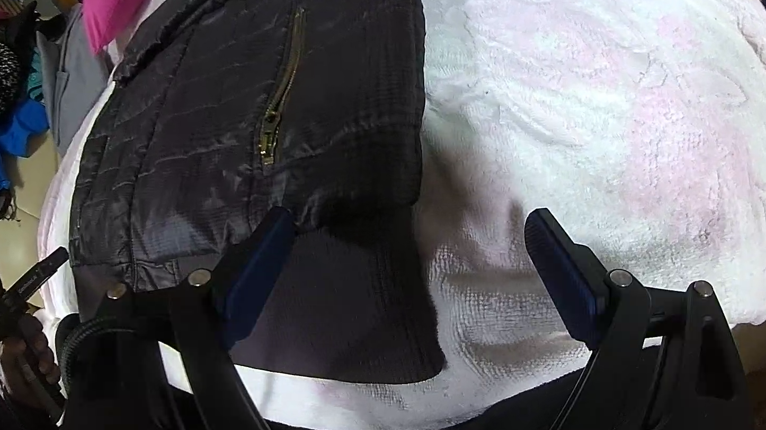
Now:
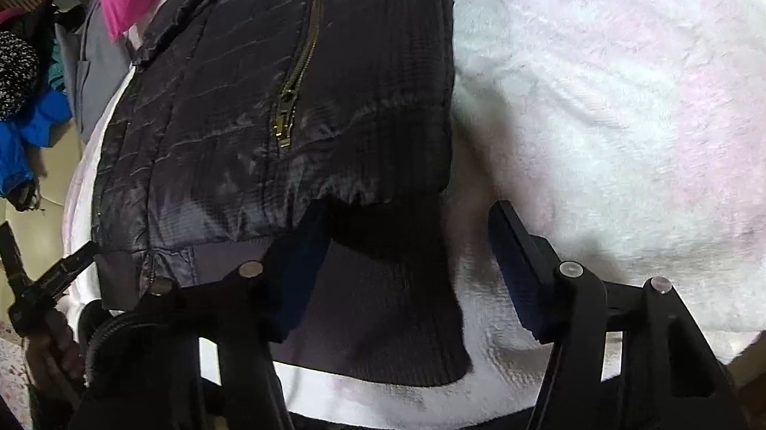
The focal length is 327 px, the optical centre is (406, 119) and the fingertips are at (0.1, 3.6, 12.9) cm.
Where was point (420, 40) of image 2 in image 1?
[396, 68]
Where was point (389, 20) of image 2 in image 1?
[367, 50]
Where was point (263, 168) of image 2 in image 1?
[247, 184]
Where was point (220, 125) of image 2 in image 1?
[204, 143]
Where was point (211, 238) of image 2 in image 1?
[196, 251]
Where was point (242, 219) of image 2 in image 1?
[228, 232]
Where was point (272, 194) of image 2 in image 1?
[256, 208]
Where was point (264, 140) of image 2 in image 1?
[249, 158]
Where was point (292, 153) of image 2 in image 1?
[275, 169]
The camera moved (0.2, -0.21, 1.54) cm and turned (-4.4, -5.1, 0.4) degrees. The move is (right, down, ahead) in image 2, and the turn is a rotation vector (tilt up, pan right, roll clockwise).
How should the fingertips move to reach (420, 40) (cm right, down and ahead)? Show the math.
In image 1: (396, 68)
Lens distortion: small
Without the rotation = (396, 68) rotated by (4.4, 5.1, -0.4) degrees = (425, 42)
Disparity in x = 425 - 420 = 5 px, too small to triangulate
Depth by eye: about 13.9 cm
Right of the camera = (x - centre x) * depth / focal length = (420 - 406) * 13.9 / 327 = 0.6 cm
Down from the camera = (y - centre y) * depth / focal length = (40 - 119) * 13.9 / 327 = -3.4 cm
Offset = (right, down, depth) - fingertips = (0.6, -3.4, 13.9) - (0.1, 3.6, 12.9) = (0.5, -7.0, 1.0) cm
Is that point where the fingertips would close? no
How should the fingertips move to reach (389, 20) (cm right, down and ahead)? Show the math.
In image 1: (367, 50)
Lens distortion: small
Without the rotation = (367, 50) rotated by (4.4, 5.1, -0.4) degrees = (395, 24)
Disparity in x = 395 - 389 = 6 px, too small to triangulate
Depth by eye: about 15.5 cm
Right of the camera = (x - centre x) * depth / focal length = (389 - 406) * 15.5 / 327 = -0.8 cm
Down from the camera = (y - centre y) * depth / focal length = (20 - 119) * 15.5 / 327 = -4.7 cm
Offset = (right, down, depth) - fingertips = (-0.8, -4.7, 15.5) - (0.1, 3.6, 12.9) = (-0.9, -8.3, 2.6) cm
Is that point where the fingertips would close? no
